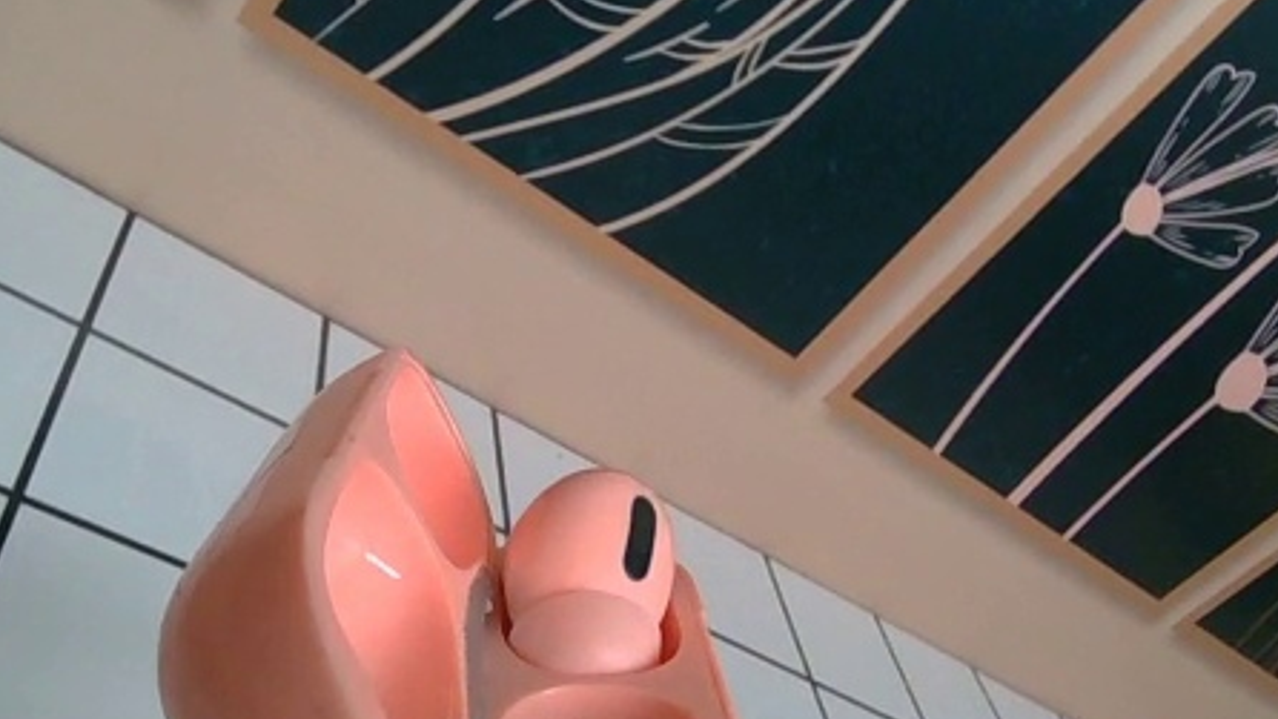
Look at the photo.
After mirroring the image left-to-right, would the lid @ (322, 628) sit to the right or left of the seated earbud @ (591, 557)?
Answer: right
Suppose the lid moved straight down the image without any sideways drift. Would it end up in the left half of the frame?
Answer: yes
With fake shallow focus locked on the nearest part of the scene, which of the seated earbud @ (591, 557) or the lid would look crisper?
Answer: the lid
